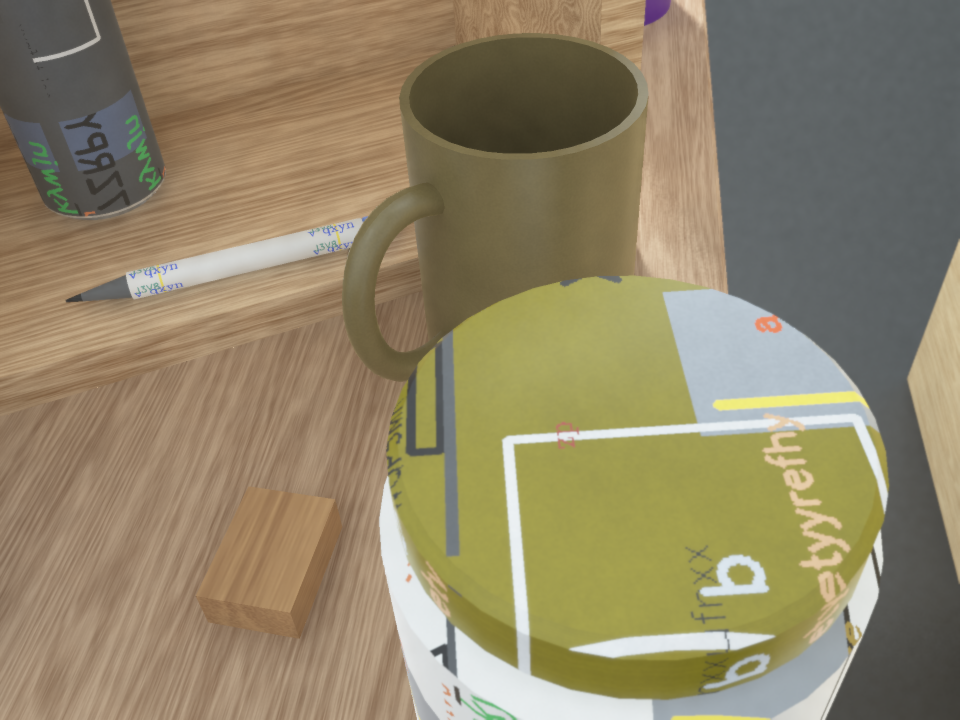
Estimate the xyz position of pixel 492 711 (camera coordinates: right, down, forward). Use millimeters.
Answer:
(2, 52, 141)

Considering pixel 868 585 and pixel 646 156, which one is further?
pixel 646 156

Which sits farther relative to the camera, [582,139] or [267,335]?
[267,335]

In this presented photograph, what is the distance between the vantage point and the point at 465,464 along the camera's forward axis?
0.476 feet

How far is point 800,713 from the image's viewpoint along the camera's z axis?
0.461ft

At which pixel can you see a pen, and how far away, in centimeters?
[226, 263], 36.8 centimeters

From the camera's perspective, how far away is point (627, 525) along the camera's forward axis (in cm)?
13.6

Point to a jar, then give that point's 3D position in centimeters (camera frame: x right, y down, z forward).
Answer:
(630, 511), at (2.1, 2.2, 13.7)

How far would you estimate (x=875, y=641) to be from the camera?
100.8 cm

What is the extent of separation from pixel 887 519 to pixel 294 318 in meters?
0.94

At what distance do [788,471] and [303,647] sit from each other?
0.18 meters

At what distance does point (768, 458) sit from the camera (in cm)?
14.3

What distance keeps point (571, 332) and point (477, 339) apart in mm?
16

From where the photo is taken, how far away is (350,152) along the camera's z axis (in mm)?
435

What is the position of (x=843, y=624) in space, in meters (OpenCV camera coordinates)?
(0.054, 0.039, 0.142)

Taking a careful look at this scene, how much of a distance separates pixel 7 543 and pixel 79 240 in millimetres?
139

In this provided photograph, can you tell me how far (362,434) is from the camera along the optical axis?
33.7 centimetres

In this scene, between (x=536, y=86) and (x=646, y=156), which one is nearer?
(x=536, y=86)

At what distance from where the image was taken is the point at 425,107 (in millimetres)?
310
